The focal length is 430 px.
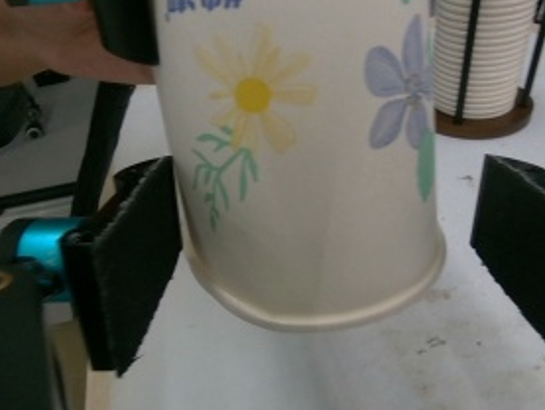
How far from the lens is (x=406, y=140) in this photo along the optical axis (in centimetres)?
8.6

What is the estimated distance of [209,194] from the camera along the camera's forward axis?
0.10 m

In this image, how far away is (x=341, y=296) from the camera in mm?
97

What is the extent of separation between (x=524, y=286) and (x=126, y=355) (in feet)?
0.27

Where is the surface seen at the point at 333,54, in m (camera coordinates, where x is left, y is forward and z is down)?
(-0.011, 0.077, -0.027)

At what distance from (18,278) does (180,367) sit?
0.17 meters

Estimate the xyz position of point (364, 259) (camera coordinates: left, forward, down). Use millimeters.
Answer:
(-21, 94, 12)

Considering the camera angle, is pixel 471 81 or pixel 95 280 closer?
pixel 95 280

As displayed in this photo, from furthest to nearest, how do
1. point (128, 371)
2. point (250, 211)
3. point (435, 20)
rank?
point (435, 20)
point (128, 371)
point (250, 211)

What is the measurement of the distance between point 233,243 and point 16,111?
1.232ft

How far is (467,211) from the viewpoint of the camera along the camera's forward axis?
0.928 feet

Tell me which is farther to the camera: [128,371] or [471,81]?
[471,81]

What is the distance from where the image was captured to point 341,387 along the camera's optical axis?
0.661 feet

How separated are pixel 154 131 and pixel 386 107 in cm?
37.3

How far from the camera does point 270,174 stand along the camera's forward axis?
0.287 feet

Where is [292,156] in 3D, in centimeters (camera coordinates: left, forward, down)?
(-0.4, 8.5, -1.0)

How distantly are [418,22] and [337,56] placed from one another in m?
0.02

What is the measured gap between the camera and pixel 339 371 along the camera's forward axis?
0.21 metres

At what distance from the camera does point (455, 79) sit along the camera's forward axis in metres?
0.34

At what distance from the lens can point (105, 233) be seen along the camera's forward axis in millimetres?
75

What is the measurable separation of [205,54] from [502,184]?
0.07 metres

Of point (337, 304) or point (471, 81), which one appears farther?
point (471, 81)

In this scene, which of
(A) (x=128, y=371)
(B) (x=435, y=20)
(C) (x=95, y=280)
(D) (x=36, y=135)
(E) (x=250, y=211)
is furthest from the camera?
(D) (x=36, y=135)
